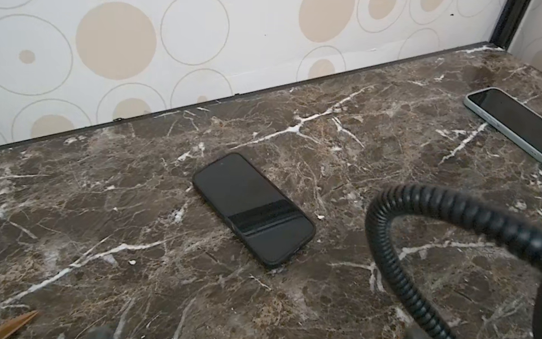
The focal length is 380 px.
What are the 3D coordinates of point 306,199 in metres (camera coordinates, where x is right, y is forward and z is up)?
(0.041, 0.459, -0.031)

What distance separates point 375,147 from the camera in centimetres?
52.9

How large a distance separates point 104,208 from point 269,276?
20.1 cm

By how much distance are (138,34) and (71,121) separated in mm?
158

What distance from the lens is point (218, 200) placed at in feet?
1.431

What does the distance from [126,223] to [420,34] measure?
2.044 ft

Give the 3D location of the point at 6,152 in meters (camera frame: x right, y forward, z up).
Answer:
(-0.343, 0.478, 0.021)

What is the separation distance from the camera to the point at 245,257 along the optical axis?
0.399 meters

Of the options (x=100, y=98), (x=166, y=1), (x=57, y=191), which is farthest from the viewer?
(x=100, y=98)

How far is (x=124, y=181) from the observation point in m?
0.460

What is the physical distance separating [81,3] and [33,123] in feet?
0.582

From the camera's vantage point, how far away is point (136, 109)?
1.880 ft

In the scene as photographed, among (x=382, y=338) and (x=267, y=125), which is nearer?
(x=382, y=338)

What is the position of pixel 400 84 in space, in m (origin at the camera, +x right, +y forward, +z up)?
(0.219, 0.645, 0.137)

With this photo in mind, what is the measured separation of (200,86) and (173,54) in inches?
2.70

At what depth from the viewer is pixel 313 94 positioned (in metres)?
0.609

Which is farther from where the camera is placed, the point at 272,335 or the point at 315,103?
the point at 315,103

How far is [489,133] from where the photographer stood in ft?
1.860

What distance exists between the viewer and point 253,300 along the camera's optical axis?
37.0 cm

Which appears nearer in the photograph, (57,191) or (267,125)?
(57,191)

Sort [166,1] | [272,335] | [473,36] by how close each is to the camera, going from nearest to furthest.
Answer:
[272,335] → [166,1] → [473,36]

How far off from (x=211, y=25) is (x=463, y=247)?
0.420m

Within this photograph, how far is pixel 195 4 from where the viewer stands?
514 millimetres
